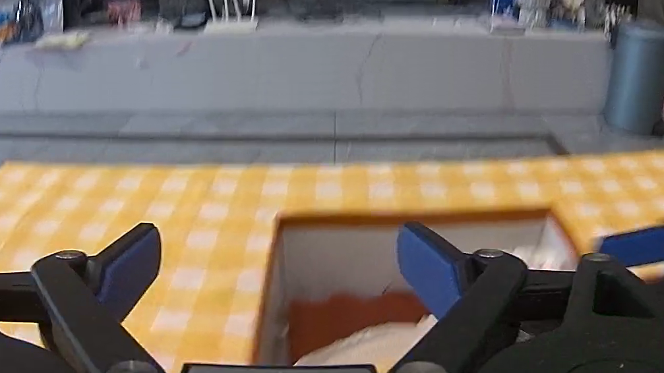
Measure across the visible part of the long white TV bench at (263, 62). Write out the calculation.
Real size: about 31.4 cm
Endpoints: (263, 26), (263, 110)
Apparent size = 110 - 26 = 84 px
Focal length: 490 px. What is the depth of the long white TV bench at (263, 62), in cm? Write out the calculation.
Depth = focal length * real size / apparent size = 490 * 31.4 / 84 = 183.2 cm
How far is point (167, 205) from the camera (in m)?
0.567
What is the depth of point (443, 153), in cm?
148.5
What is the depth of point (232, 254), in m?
0.480
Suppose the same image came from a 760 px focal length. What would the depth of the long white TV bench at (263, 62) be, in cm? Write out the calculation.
Depth = focal length * real size / apparent size = 760 * 31.4 / 84 = 284.1 cm
